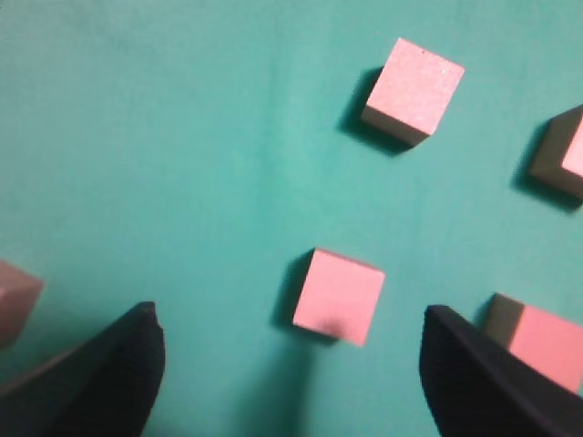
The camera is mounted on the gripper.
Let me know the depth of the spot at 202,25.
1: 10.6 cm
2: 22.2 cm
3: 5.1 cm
2

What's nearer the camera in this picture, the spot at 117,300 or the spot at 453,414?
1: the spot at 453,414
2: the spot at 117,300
1

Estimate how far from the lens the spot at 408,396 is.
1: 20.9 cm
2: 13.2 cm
1

